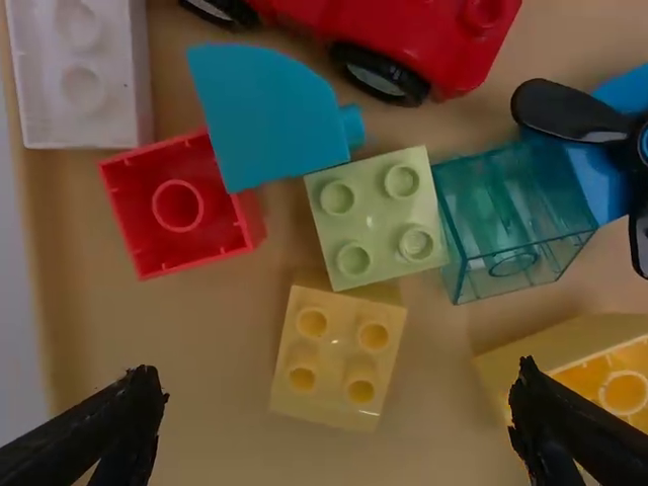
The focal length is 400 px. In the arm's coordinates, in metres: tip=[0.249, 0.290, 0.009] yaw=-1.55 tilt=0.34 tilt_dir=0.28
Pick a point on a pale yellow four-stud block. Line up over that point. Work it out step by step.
Pale yellow four-stud block: at (338, 354)
Spot straight below the gripper: (339, 364)
Offset right in the picture ≈ -0.001 m
Offset up in the picture ≈ 0.002 m
Picture right, in the arm's axes = (cos(yaw), sin(yaw)) = (cos(-1.55), sin(-1.55)) = (0.021, -1.000)
Picture up, in the arm's axes = (-sin(yaw), cos(yaw)) = (1.000, 0.021)
Move = offset right × picture right + offset up × picture up = -0.001 × (0.021, -1.000) + 0.002 × (1.000, 0.021) = (0.002, 0.001) m
Target = tip + move = (0.249, 0.290) + (0.002, 0.001) = (0.251, 0.291) m
Length of the move = √(0.002² + 0.001²) = 0.002 m
Lined up already (within 0.02 m)? 0.002 < 0.02, so yes
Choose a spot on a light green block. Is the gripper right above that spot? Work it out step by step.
Light green block: at (377, 218)
Spot straight below the gripper: (339, 364)
Offset right in the picture ≈ 0.010 m
Offset up in the picture ≈ 0.041 m
Picture right, in the arm's axes = (cos(yaw), sin(yaw)) = (cos(-1.55), sin(-1.55)) = (0.021, -1.000)
Picture up, in the arm's axes = (-sin(yaw), cos(yaw)) = (1.000, 0.021)
Move = offset right × picture right + offset up × picture up = 0.010 × (0.021, -1.000) + 0.041 × (1.000, 0.021) = (0.041, -0.009) m
Target = tip + move = (0.249, 0.290) + (0.041, -0.009) = (0.290, 0.281) m
Length of the move = √(0.041² + (-0.009)²) = 0.042 m
Lined up (within 0.02 m)? 0.042 ≥ 0.02, so no
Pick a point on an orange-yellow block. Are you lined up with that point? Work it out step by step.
Orange-yellow block: at (597, 369)
Spot straight below the gripper: (339, 364)
Offset right in the picture ≈ 0.069 m
Offset up in the picture ≈ 0.000 m
Picture right, in the arm's axes = (cos(yaw), sin(yaw)) = (cos(-1.55), sin(-1.55)) = (0.021, -1.000)
Picture up, in the arm's axes = (-sin(yaw), cos(yaw)) = (1.000, 0.021)
Move = offset right × picture right + offset up × picture up = 0.069 × (0.021, -1.000) + 0.000 × (1.000, 0.021) = (0.001, -0.069) m
Target = tip + move = (0.249, 0.290) + (0.001, -0.069) = (0.250, 0.221) m
Length of the move = √(0.001² + (-0.069)²) = 0.069 m
Lined up (within 0.02 m)? 0.069 ≥ 0.02, so no
